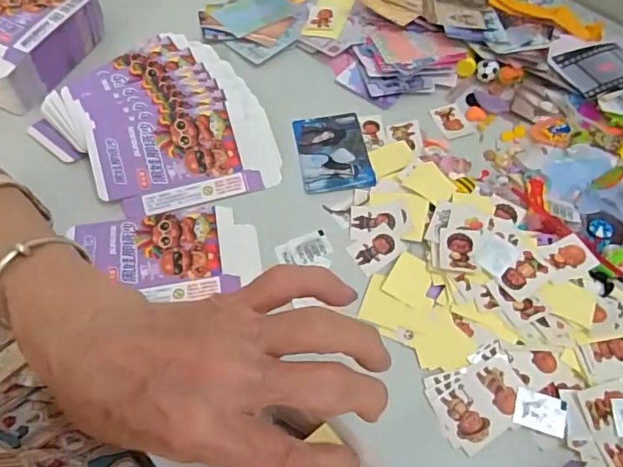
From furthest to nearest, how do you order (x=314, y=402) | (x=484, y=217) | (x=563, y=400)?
1. (x=484, y=217)
2. (x=563, y=400)
3. (x=314, y=402)

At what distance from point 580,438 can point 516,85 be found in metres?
0.331

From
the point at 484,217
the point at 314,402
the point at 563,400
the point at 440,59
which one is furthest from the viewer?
the point at 440,59

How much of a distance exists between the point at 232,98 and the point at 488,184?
0.240 metres

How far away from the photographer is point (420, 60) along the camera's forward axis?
480 mm

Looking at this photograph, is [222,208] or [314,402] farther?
[222,208]

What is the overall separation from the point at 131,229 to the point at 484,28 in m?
0.394

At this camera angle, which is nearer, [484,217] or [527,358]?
[527,358]

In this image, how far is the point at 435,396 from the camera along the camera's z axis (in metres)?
0.339

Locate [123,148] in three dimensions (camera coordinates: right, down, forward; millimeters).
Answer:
(-158, -72, 416)

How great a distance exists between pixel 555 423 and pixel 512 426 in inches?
1.09

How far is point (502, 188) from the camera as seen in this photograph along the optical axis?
0.422 metres

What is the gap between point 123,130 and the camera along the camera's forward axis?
420 millimetres

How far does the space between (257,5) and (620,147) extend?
1.306ft

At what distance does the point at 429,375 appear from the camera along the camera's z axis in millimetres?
346

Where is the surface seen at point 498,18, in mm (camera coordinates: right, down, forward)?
(194, -223, 512)

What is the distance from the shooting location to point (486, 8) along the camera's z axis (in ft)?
1.720

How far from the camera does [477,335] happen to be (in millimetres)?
355

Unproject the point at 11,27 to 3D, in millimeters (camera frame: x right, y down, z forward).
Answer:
(-274, -189, 450)

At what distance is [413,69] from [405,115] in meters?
0.046

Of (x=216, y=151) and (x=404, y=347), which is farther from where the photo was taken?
(x=216, y=151)

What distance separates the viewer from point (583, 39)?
20.22 inches

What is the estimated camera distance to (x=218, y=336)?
0.655 ft
